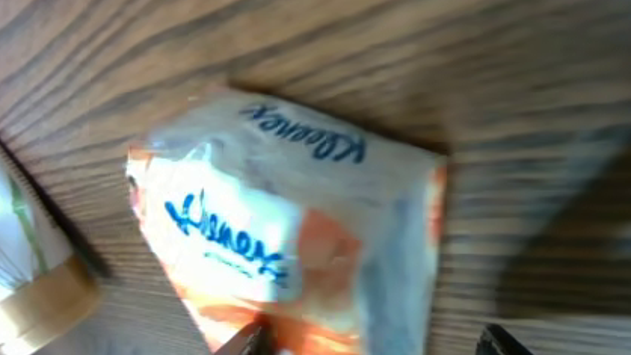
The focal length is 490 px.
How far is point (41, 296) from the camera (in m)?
0.199
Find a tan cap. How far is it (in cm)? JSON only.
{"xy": [58, 301], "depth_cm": 20.4}
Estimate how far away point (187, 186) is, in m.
0.086
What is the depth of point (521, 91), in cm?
7.2
